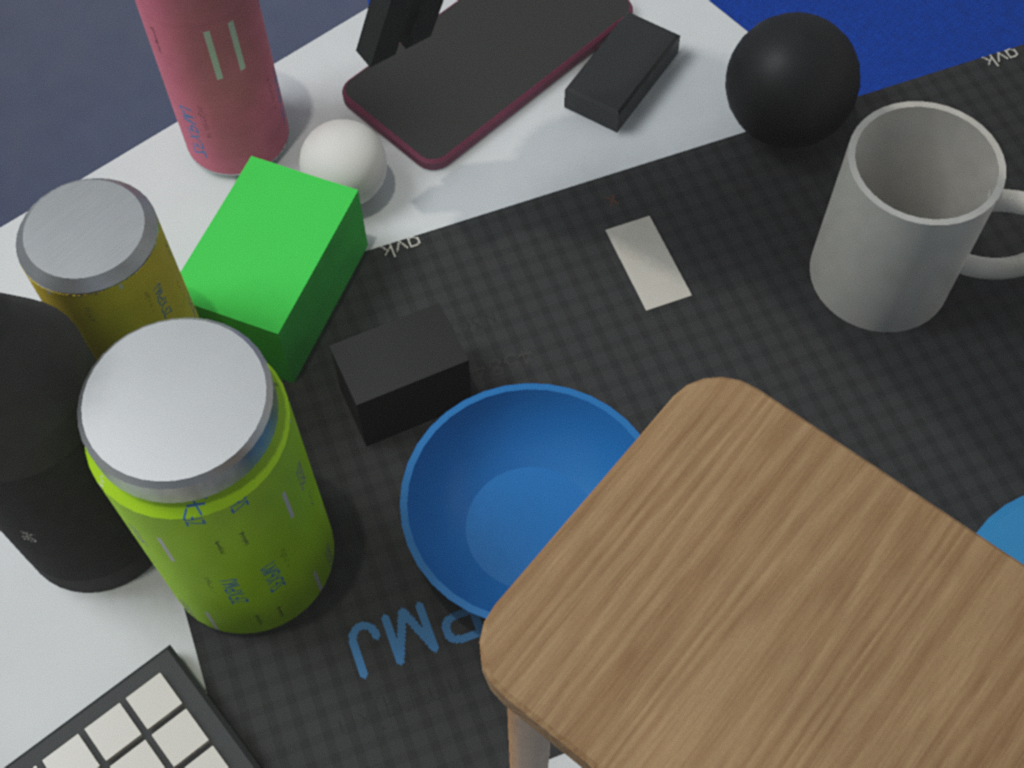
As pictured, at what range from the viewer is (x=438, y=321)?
578 millimetres

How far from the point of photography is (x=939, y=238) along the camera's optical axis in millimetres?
553

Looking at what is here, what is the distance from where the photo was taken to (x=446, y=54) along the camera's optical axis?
0.696 m

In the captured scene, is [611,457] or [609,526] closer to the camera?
[609,526]

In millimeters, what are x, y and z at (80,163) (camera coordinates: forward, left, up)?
(1037, 341, 174)

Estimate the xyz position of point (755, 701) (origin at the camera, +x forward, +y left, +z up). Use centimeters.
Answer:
(24.6, -4.6, -6.0)

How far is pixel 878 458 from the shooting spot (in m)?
0.588

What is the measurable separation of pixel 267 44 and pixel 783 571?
0.445m

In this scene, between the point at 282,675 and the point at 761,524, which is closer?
the point at 761,524

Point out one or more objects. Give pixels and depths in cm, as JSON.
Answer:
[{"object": "block", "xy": [277, 260], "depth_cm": 58.9}, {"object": "phone", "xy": [476, 71], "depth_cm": 69.0}]

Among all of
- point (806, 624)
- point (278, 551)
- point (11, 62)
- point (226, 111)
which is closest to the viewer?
point (806, 624)

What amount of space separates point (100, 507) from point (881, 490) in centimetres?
33.4

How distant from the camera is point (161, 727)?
0.516 meters

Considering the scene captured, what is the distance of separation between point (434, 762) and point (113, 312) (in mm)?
217

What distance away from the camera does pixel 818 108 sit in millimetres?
626

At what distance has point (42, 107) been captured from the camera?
971 mm

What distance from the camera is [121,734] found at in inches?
20.28

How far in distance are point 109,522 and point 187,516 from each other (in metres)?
0.093
